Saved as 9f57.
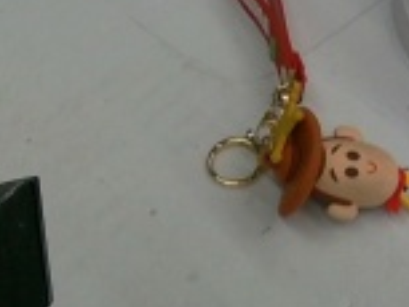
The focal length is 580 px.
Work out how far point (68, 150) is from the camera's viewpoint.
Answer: 247 mm
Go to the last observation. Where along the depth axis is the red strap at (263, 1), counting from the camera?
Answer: 272 mm
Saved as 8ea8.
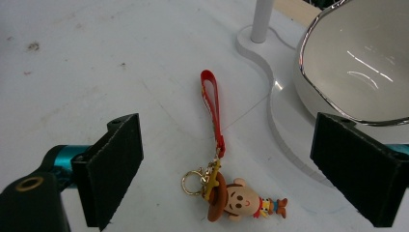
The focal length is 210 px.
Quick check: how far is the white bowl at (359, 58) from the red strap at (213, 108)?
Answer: 164 mm
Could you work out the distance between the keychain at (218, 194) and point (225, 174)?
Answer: 38 mm
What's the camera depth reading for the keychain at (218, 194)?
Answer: 172 mm
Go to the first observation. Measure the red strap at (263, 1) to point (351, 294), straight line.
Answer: 143 mm
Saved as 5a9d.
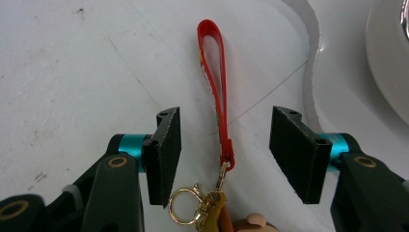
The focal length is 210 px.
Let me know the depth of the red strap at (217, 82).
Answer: 159 mm
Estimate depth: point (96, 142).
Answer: 155 mm
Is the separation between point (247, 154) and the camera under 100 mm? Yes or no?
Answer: No
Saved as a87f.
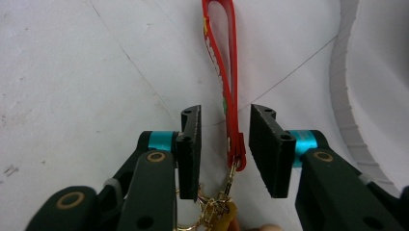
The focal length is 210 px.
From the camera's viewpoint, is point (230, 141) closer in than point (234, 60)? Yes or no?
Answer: Yes
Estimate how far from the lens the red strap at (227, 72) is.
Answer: 127 mm
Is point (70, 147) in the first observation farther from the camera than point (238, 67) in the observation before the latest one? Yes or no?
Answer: Yes
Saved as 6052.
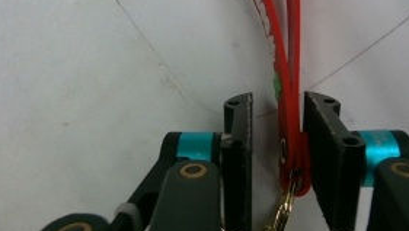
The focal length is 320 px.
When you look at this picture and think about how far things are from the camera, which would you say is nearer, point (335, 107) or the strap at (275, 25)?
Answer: Point (335, 107)
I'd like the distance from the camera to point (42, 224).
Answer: 120 mm
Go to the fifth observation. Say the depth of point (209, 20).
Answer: 117 mm
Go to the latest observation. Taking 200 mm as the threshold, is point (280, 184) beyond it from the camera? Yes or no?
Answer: No
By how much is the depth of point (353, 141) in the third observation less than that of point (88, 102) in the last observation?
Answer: 44 mm
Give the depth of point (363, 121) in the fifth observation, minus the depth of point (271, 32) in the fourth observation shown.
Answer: -25 mm
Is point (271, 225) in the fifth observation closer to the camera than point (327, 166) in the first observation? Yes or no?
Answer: Yes
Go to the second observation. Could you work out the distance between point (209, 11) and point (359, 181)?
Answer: 329 mm
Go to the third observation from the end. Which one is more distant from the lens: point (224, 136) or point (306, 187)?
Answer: Point (224, 136)
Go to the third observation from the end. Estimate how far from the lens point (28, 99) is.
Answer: 170 mm
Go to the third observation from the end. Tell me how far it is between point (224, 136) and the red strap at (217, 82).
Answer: 42 mm
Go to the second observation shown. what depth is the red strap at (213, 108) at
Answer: 239 mm
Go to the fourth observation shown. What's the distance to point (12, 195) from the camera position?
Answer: 124 mm
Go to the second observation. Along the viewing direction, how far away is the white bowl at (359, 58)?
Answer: 221 mm
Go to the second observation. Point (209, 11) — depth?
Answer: 337 mm
